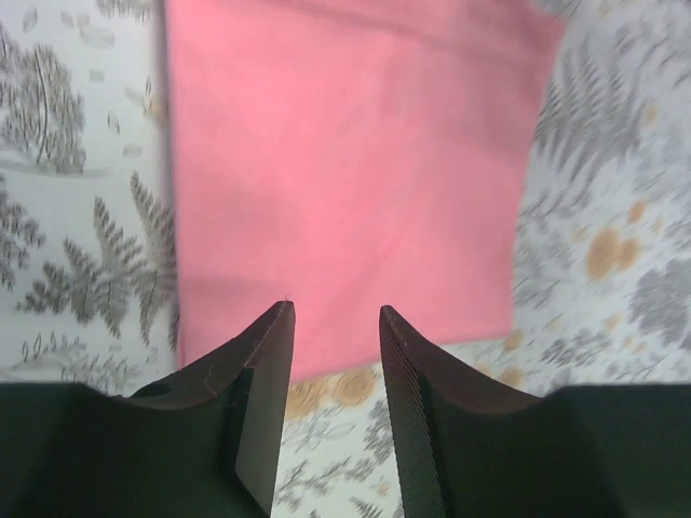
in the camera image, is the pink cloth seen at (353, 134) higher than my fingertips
yes

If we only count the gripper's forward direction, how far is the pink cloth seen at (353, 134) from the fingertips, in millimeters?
102

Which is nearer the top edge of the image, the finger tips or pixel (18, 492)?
the finger tips

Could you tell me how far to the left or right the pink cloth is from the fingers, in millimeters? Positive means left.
-9

